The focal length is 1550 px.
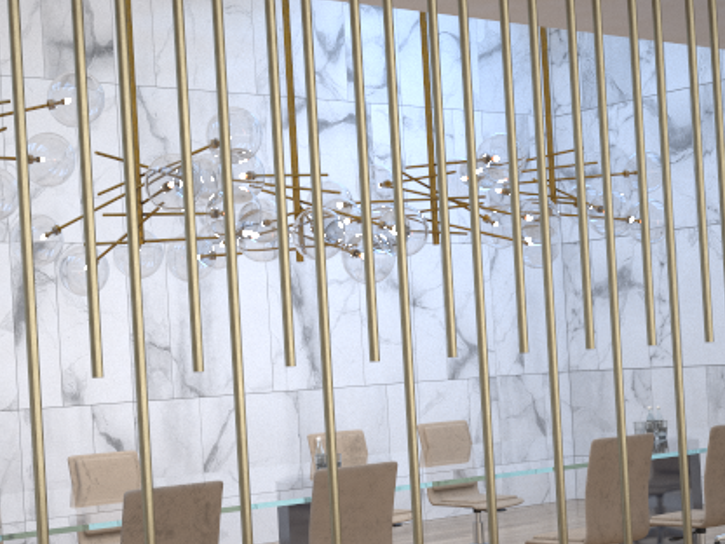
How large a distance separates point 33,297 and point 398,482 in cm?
518

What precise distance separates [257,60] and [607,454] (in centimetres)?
602

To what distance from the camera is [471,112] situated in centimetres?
373

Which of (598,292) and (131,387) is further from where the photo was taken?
(598,292)

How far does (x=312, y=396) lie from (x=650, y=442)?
5.16 m

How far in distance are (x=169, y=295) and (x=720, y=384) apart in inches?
198

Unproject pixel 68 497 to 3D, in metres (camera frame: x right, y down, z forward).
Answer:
(-1.55, 1.19, 8.05)

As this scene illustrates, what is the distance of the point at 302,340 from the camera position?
517 inches

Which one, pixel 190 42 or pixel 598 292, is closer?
pixel 190 42

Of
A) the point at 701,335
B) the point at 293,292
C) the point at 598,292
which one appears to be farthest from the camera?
the point at 598,292

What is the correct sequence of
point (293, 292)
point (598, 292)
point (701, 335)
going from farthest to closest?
point (598, 292), point (701, 335), point (293, 292)

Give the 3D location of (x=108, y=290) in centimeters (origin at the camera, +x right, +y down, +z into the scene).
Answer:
(-197, 14, 1195)

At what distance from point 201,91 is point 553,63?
4220 millimetres

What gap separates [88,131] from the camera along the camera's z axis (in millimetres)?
3042

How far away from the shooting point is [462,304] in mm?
14381

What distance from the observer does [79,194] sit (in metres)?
11.8

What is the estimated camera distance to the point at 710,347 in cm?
1396

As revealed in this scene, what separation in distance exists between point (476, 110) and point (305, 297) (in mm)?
2761

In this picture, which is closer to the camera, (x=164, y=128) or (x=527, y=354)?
(x=164, y=128)

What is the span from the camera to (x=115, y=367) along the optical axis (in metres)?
11.9

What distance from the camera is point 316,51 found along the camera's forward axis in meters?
13.5

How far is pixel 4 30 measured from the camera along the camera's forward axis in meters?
11.6

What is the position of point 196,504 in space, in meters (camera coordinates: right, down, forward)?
(-0.70, 0.99, 6.48)
